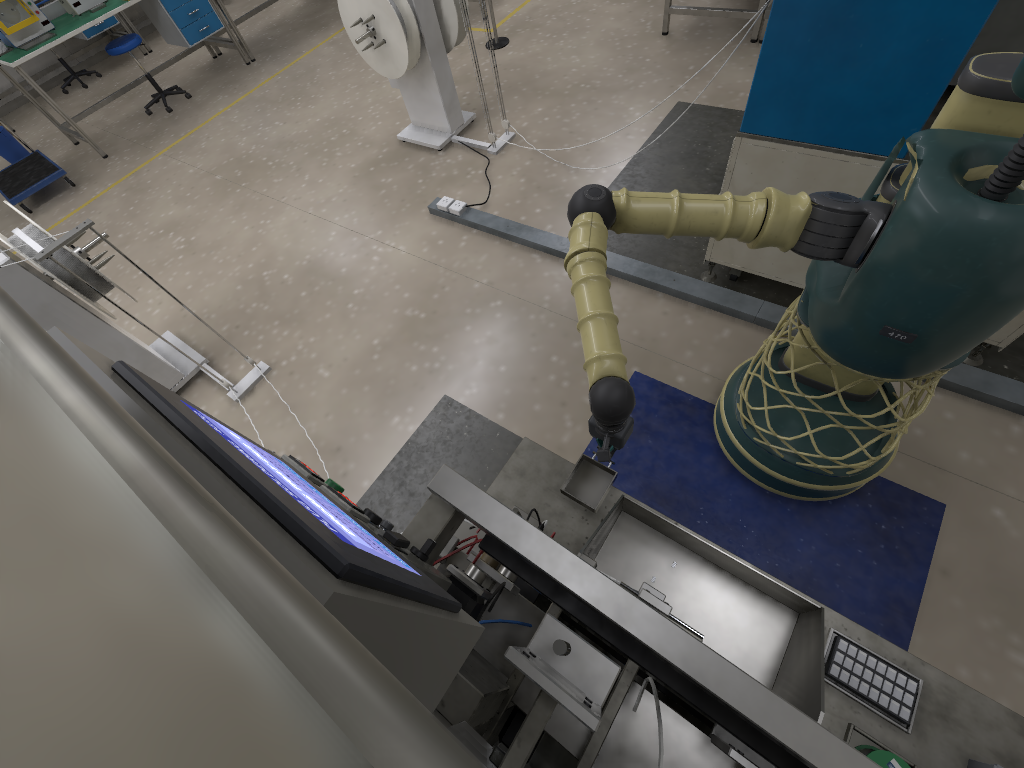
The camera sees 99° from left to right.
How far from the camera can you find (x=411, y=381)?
2.170 metres

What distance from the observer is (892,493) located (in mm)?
1546

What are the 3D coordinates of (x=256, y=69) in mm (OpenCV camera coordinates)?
(-2687, -3308, 4656)

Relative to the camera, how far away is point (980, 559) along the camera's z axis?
1408mm

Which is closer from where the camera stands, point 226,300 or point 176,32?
point 226,300

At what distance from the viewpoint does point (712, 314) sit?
206.6 cm

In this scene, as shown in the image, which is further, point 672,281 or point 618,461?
point 672,281

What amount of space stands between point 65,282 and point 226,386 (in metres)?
0.711

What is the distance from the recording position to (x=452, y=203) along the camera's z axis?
2729 millimetres

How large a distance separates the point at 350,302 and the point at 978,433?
285.2 centimetres

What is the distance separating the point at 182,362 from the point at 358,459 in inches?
51.46

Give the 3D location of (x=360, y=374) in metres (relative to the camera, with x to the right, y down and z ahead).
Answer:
(-0.770, -0.048, 2.250)

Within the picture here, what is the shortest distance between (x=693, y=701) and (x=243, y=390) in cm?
243.6

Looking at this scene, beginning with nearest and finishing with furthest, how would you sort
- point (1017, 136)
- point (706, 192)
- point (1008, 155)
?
point (1008, 155), point (1017, 136), point (706, 192)

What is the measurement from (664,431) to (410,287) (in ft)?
5.185

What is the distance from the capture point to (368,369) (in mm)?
2258

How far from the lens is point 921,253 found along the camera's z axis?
825mm

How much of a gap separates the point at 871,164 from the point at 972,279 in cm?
86.7

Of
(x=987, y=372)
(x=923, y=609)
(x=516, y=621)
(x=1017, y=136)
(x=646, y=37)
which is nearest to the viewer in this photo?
(x=516, y=621)

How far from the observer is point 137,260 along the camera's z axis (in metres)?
3.157

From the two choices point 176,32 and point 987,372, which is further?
point 176,32

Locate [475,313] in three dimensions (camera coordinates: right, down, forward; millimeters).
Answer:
(-192, -371, 2329)

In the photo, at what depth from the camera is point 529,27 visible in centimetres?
402.4
